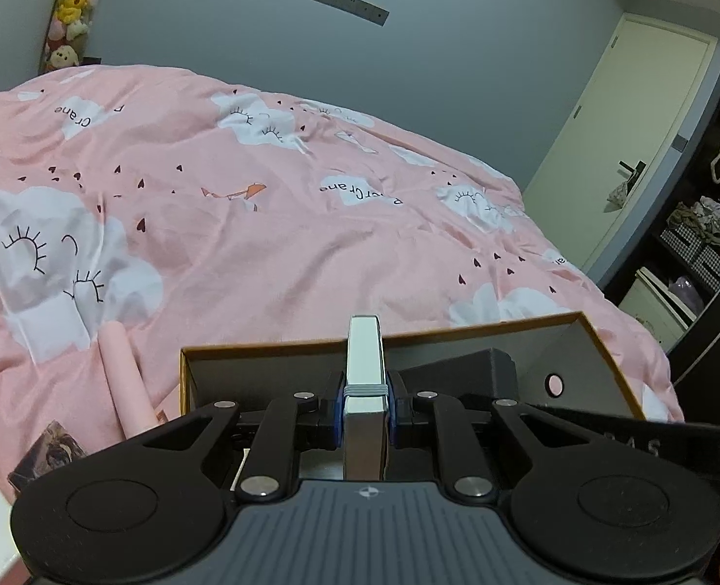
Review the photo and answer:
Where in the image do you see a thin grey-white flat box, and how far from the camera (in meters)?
(363, 345), 0.142 meters

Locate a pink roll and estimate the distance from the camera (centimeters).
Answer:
[122,372], 22.5 centimeters

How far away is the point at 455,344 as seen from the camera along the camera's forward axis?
0.761 feet

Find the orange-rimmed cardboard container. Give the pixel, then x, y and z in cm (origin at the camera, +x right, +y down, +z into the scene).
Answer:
[469, 329], at (7.0, 2.4, 22.6)

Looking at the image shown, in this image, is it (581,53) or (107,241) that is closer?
(107,241)

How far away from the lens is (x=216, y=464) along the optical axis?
0.073 metres

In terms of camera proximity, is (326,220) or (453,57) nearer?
(326,220)

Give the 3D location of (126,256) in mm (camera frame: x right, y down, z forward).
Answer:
(-221, -34, 293)

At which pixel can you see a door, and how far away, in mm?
[625,137], 1705 mm

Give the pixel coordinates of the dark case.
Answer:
(469,370)

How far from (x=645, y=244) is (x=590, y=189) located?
52.0 cm

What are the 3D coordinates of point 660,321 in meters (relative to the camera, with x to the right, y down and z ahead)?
(1.643, 0.158, 1.488)

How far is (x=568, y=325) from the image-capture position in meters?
0.272

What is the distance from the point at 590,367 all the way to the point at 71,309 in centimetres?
45.3

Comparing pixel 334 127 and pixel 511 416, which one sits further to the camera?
pixel 334 127

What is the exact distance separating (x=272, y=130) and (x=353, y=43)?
142.2cm

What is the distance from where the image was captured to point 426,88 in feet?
6.278

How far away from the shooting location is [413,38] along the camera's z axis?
5.579 ft

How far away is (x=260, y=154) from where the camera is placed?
606 millimetres

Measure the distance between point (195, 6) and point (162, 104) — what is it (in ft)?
4.924

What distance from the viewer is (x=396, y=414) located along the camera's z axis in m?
0.104

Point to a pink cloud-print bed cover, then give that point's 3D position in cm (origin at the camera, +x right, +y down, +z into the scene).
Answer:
(268,221), at (-9.4, -7.3, 36.0)

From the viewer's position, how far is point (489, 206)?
32.24 inches
